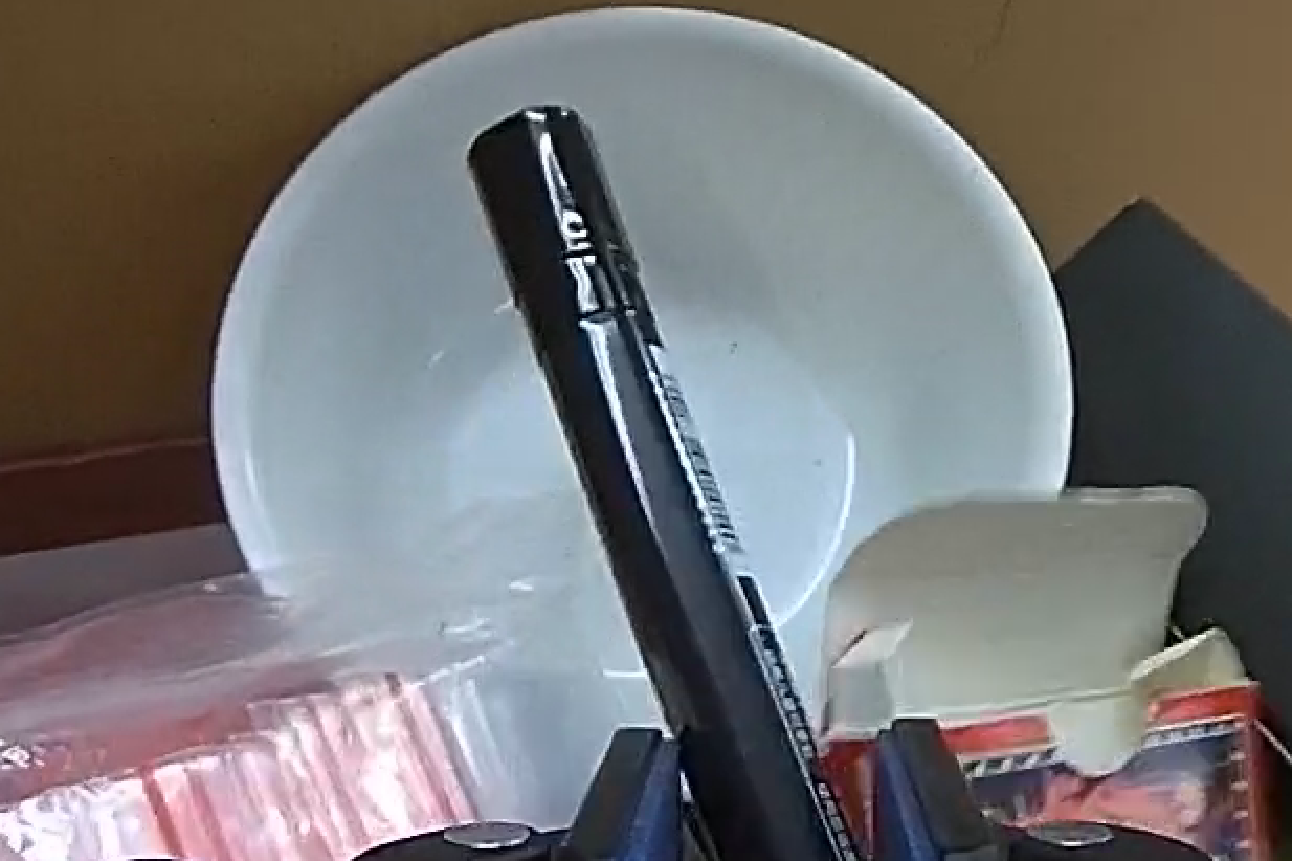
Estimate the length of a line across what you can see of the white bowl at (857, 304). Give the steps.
Actual span ≈ 11.6 cm
Edges: (213, 385), (1051, 287)
Span in pixels = sqrt((1051 - 213)^2 + (385 - 287)^2) = 844 px
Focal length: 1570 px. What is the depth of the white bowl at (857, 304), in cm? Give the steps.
Distance = focal length * actual span / span in pixels = 1570 * 11.6 / 844 = 21.6 cm
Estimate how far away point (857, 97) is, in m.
0.231
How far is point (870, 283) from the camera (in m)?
0.235
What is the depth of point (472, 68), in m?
0.225
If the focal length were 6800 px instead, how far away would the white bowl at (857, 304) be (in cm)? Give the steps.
Distance = focal length * actual span / span in pixels = 6800 * 11.6 / 844 = 93.5 cm
